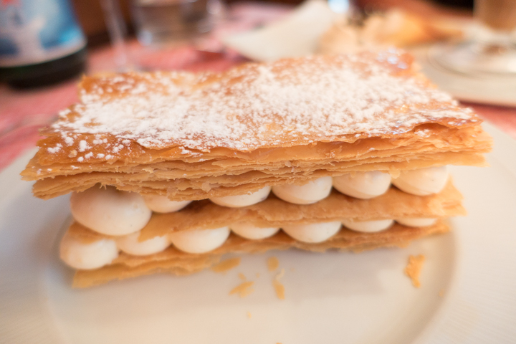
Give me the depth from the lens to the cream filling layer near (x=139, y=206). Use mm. About 116 millimeters.
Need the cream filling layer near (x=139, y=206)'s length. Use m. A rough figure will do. About 0.10 meters.
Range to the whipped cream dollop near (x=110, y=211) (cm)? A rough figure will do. About 11 centimeters.
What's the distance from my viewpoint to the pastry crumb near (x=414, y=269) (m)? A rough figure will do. About 0.12 meters.
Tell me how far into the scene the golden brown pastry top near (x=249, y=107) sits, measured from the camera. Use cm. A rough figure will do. About 12 centimeters.
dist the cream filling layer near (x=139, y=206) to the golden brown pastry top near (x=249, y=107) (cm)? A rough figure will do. About 4 centimeters.
